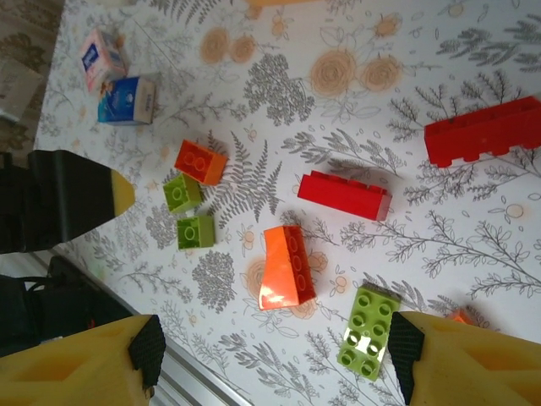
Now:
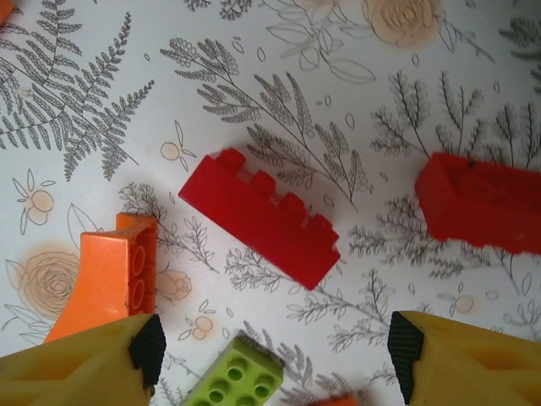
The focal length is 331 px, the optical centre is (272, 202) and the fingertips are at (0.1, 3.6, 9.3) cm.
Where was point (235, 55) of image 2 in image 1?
[311, 133]
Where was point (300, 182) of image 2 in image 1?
[363, 176]
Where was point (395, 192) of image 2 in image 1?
[420, 158]
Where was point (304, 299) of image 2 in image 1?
[394, 245]
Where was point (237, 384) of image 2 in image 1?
[369, 312]
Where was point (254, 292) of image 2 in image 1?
[363, 250]
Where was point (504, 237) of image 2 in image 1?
[476, 145]
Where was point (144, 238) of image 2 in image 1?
[293, 233]
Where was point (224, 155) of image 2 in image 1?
[313, 173]
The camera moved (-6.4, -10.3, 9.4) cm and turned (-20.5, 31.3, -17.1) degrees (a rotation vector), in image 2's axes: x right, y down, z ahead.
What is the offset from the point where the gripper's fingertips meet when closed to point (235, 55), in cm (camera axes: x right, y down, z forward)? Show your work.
Match in image 1: (311, 133)
Lens distortion: small
Without the rotation = (311, 133) rotated by (20.5, -31.3, 17.1) degrees = (159, -32)
Parallax in y = -32 - 55 = -87 px
Pixels from centre = -32 - 202 = -234 px
Depth = (focal length * move down - pixels from centre * move ahead) / parallax = (331 * (-10.3) - (-234) * 9.4) / (-87) = (-3409.3 - (-2199.6)) / (-87) = -1209.7 / (-87) = 13.9 cm
Right of the camera = (x - centre x) * depth / focal length = (235 - 272) * 13.9 / 331 = -1.6 cm
Down from the camera = (y - centre y) * depth / focal length = (55 - 202) * 13.9 / 331 = -6.2 cm
Offset = (right, down, depth) - fingertips = (-1.6, -6.2, 13.9) - (0.1, 3.6, 9.3) = (-1.7, -9.8, 4.6) cm
Would closing now pinch that exact spot? no
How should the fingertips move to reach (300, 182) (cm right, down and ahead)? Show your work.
Match in image 1: (363, 176)
Lens distortion: small
Without the rotation = (363, 176) rotated by (20.5, -31.3, 17.1) degrees = (202, 50)
Parallax in y = 50 - 182 = -132 px
Pixels from centre = 50 - 202 = -152 px
Depth = (focal length * move down - pixels from centre * move ahead) / parallax = (331 * (-10.3) - (-152) * 9.4) / (-132) = (-3409.3 - (-1428.8)) / (-132) = -1980.5 / (-132) = 15.0 cm
Right of the camera = (x - centre x) * depth / focal length = (300 - 272) * 15.0 / 331 = 1.3 cm
Down from the camera = (y - centre y) * depth / focal length = (182 - 202) * 15.0 / 331 = -0.9 cm
Offset = (right, down, depth) - fingertips = (1.3, -0.9, 15.0) - (0.1, 3.6, 9.3) = (1.2, -4.5, 5.7) cm
Would closing now pinch that exact spot? no
